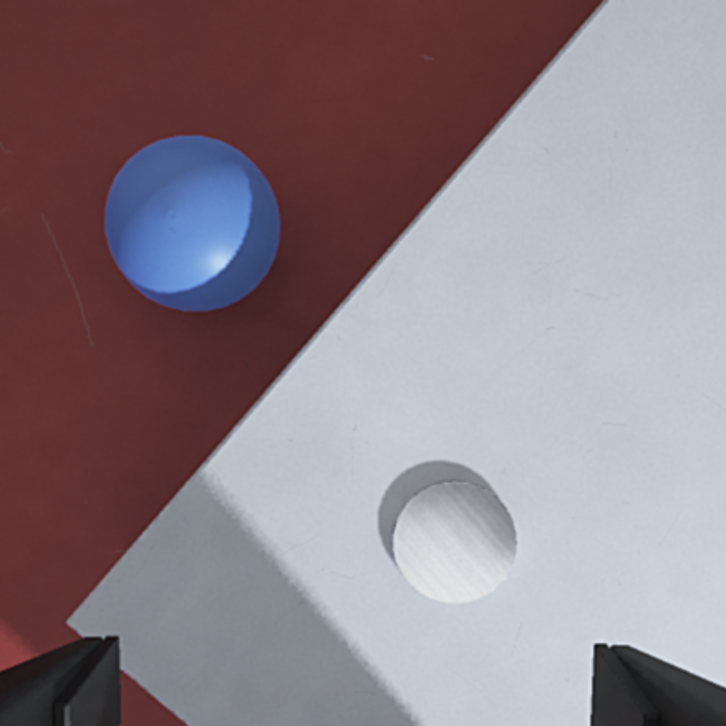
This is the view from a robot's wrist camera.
(1) Horizontal alignment with the box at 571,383 requires moving which way, left or right?
Solution: right
(2) Horizontal alignment with the ball requires moving which way, left or right?
Solution: left
(3) Horizontal alignment with the surface at 4,47 requires moving which way, left or right?
Solution: left
(4) Horizontal alignment with the coin requires moving which way, left or right?
Solution: right
(5) Horizontal alignment with the surface at 178,123 requires moving which way, left or right?
Solution: left
(6) Horizontal alignment with the surface at 68,478 requires moving which way, left or right?
Solution: left
(7) Compute the up-down displacement of the box from the gripper's pointing axis in the gripper's own frame.
Solution: 43 mm up
(8) Report the distance the box lies ahead of the fingertips along the gripper's heading.
Solution: about 43 mm
